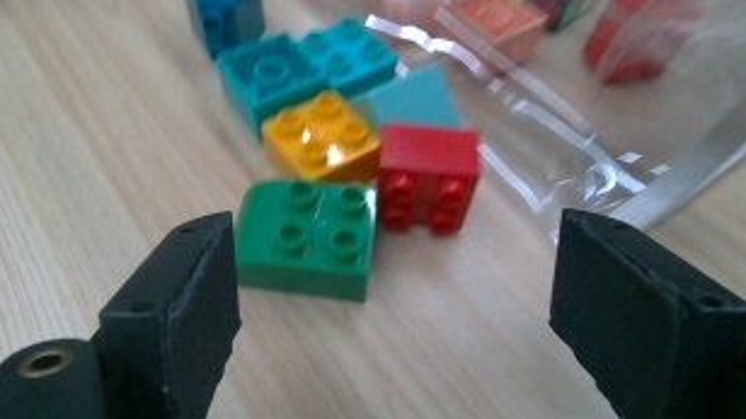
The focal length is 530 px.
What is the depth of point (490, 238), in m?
0.18
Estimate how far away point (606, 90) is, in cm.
23.0
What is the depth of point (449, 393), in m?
0.15
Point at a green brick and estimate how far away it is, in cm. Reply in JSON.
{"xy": [308, 240], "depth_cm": 15.8}
